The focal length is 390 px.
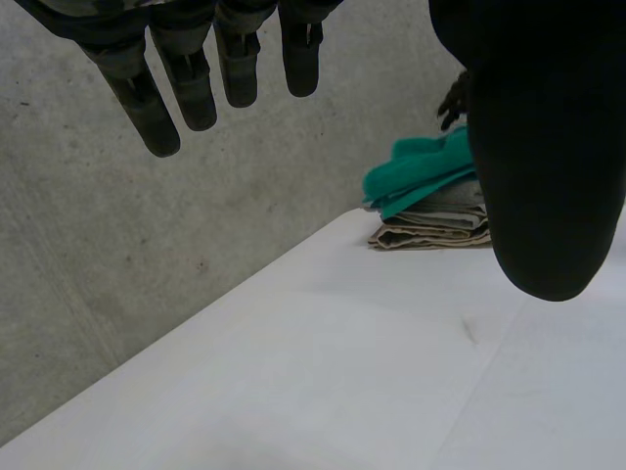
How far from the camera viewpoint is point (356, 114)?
1054 millimetres

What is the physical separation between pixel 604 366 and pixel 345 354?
0.24m

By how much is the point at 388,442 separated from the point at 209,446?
0.18m

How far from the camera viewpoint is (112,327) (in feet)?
2.10

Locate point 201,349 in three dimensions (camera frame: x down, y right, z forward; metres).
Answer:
(0.169, -0.171, 0.584)

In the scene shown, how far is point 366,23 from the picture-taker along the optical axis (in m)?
1.08

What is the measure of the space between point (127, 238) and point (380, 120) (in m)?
0.78

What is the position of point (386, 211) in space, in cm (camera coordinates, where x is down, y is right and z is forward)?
(-4.5, 11.9, 62.7)

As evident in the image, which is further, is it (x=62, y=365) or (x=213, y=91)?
(x=213, y=91)

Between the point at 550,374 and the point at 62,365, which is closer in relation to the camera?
the point at 550,374

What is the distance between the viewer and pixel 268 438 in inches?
14.37

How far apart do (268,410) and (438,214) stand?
0.37 m

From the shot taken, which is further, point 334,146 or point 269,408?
point 334,146

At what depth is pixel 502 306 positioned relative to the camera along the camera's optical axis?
16.59 inches

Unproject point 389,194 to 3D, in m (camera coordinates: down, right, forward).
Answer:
(-0.071, 0.122, 0.621)

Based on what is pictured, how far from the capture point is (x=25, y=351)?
55.8cm

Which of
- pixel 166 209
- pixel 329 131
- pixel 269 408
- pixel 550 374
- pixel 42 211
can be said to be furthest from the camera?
pixel 329 131

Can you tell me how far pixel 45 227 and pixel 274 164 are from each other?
17.93 inches

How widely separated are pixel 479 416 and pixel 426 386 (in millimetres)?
58

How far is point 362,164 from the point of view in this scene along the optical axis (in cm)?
106.9

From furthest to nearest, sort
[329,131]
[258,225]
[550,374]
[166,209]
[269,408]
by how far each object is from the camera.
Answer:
[329,131] > [258,225] > [166,209] > [269,408] > [550,374]

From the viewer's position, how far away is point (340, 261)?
0.71 meters

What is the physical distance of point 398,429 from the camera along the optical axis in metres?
0.32
